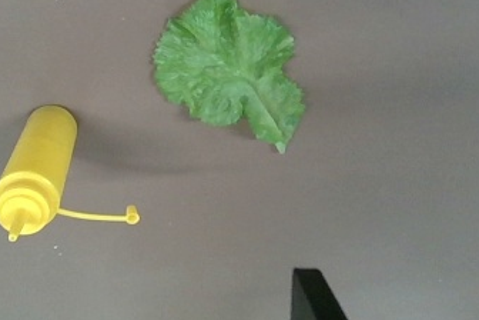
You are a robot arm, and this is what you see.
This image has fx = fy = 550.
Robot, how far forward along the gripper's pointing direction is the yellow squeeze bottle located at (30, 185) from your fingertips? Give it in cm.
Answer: Roughly 21.7 cm.
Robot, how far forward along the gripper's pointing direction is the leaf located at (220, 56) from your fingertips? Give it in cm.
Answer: Roughly 33.7 cm.
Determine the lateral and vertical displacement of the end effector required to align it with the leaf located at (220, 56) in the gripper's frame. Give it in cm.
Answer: Right: 5.7 cm / up: 4.2 cm.
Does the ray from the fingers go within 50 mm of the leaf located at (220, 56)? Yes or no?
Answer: No.
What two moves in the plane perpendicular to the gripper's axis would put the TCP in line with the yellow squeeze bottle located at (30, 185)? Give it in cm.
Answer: Left: 8.5 cm / down: 3.8 cm.
